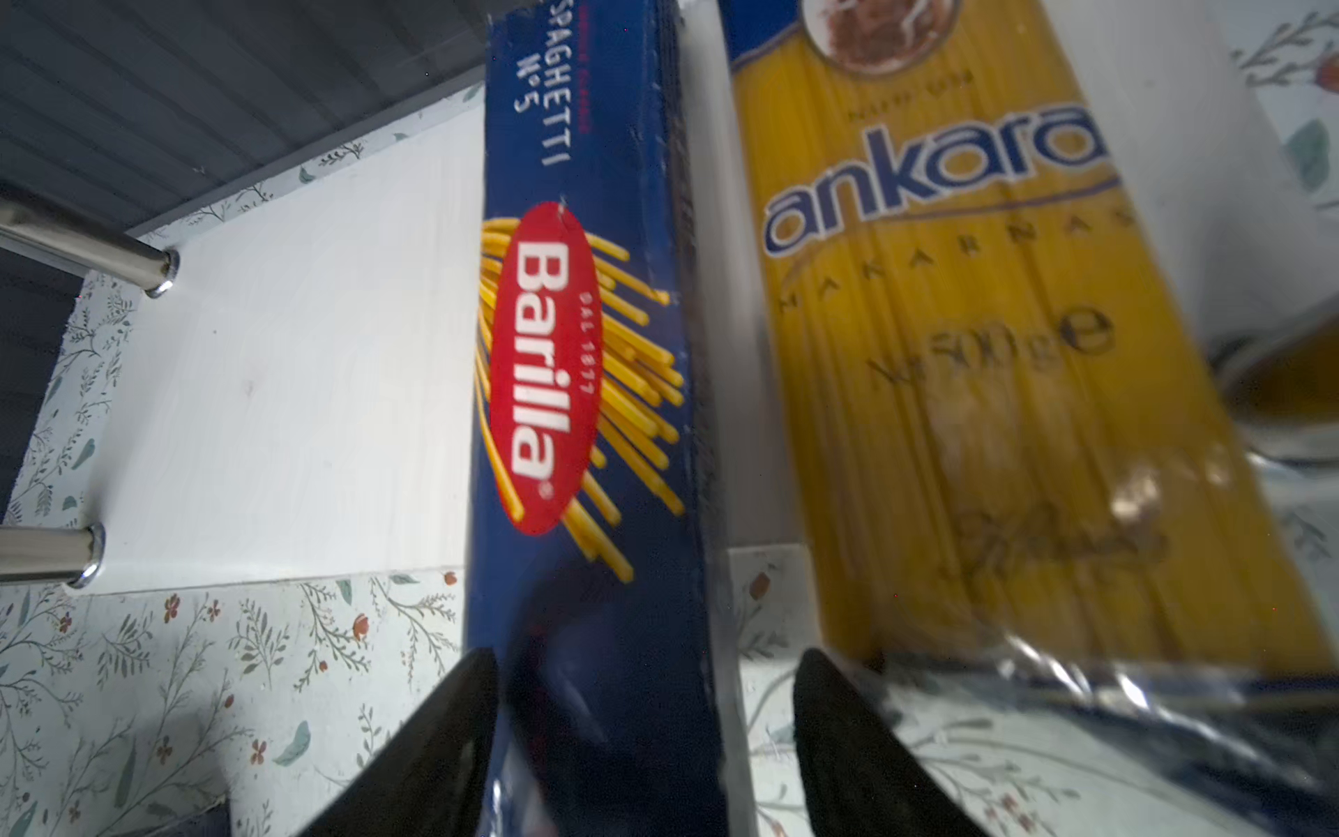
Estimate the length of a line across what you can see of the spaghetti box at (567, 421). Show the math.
Physical size ≈ 5.5 cm
Edges: (475, 427), (694, 415)
Apparent size = √((694 - 475)² + (427 - 415)²) = 219 px
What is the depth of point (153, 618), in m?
0.317
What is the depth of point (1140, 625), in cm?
7.8
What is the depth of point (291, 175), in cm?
39.6
